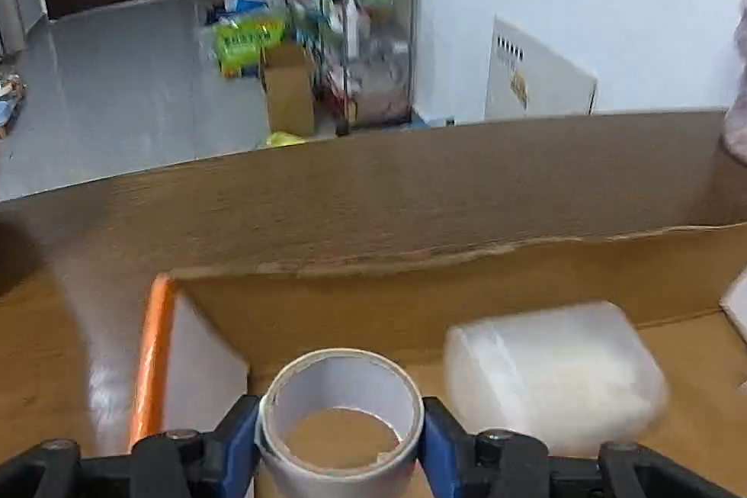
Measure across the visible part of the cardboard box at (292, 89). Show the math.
Actual size ≈ 15.7 cm
Endpoints: (265, 91), (311, 88)
Size in pixels = √((311 - 265)² + (91 - 88)²) = 46 px
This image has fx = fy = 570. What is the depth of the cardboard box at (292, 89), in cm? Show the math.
Depth = focal length × actual size / size in pixels = 570 × 15.7 / 46 = 194.5 cm
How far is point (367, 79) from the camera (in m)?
1.906
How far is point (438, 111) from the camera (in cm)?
175.4
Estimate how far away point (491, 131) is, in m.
0.450
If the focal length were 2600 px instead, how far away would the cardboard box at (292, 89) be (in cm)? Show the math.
Depth = focal length × actual size / size in pixels = 2600 × 15.7 / 46 = 887.4 cm
